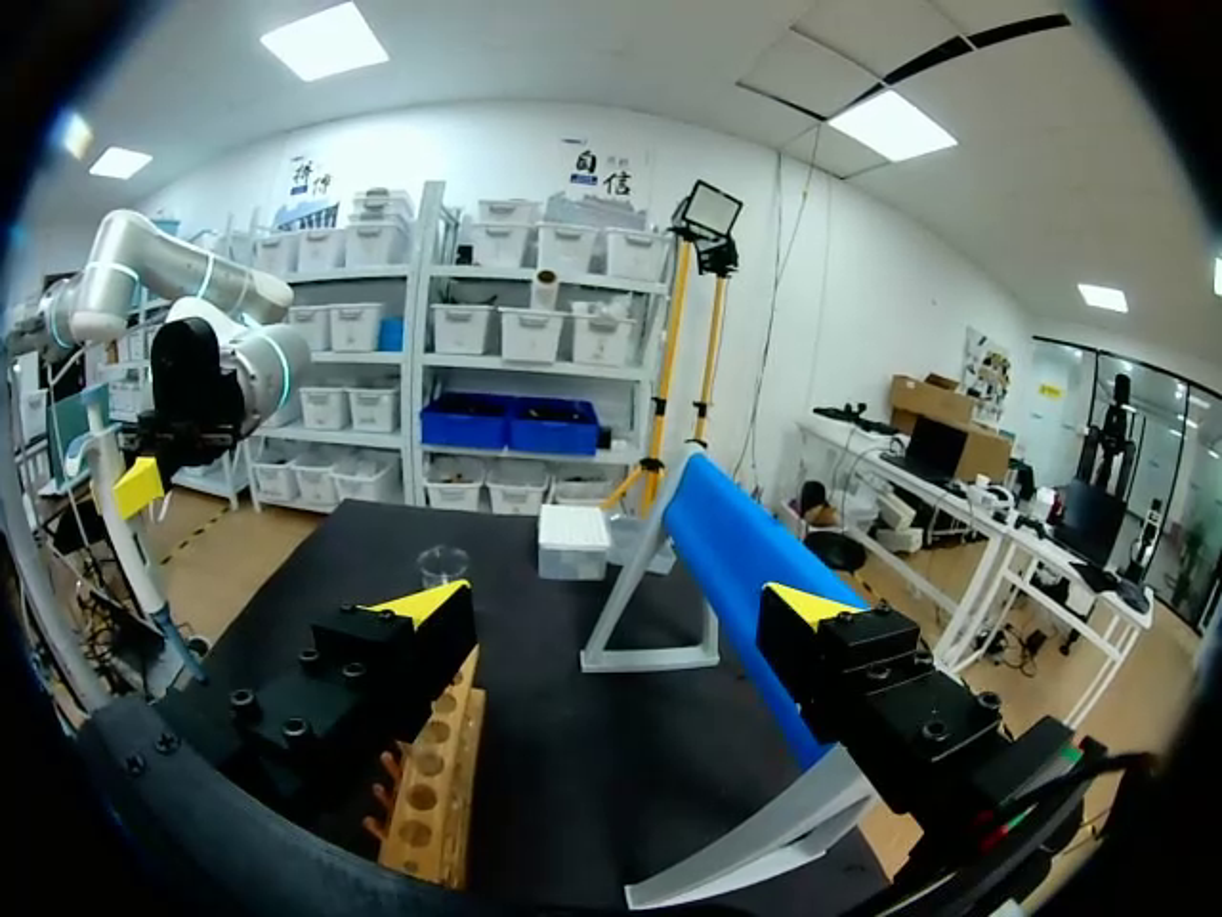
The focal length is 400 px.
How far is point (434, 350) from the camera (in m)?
1.792
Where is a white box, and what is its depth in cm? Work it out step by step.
Pixel: (575, 541)
Edge pixels: (539, 542), (611, 542)
Apparent span = 611 − 539 = 72 px
Physical span ≈ 10.5 cm
Distance = focal length × physical span ÷ apparent span = 400 × 10.5 ÷ 72 = 58.3 cm
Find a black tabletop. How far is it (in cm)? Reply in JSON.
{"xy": [537, 747], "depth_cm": 29.6}
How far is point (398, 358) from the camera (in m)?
1.666
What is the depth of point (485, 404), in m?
2.168
